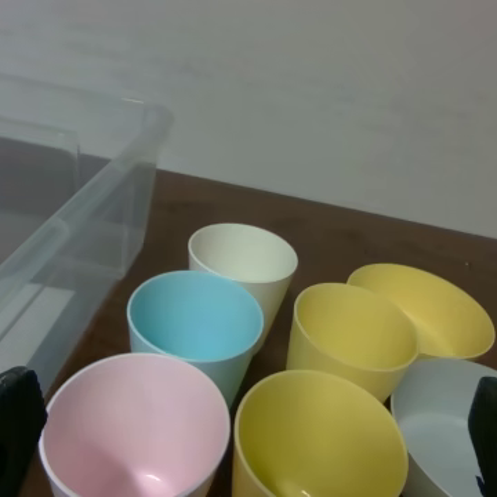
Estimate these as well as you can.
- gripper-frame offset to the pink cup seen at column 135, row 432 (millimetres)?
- You'd move 61 mm left, 116 mm down and 102 mm forward.
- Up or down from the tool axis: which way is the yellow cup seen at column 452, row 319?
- Go down.
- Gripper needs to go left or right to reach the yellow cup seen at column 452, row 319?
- That's right.
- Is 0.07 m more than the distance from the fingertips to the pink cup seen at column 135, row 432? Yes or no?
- No.
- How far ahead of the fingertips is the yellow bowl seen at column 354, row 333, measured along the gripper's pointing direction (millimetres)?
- About 187 mm.
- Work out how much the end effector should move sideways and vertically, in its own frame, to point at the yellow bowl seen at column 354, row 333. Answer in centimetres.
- Move 7.1 cm right and 11.3 cm down.
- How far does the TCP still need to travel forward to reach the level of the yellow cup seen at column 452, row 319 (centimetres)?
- Still 26.0 cm.
